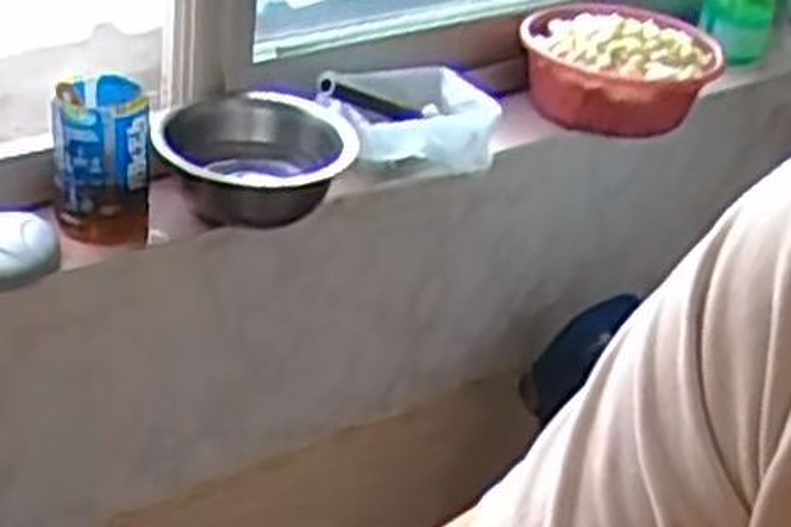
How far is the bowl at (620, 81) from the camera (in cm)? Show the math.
Endpoints: (519, 41), (725, 64)
True size ≈ 24.5 cm
Apparent size = √((725 - 519)² + (64 - 41)²) = 207 px
Focal length ≈ 1170 px
Depth = focal length × true size / apparent size = 1170 × 24.5 / 207 = 138.5 cm
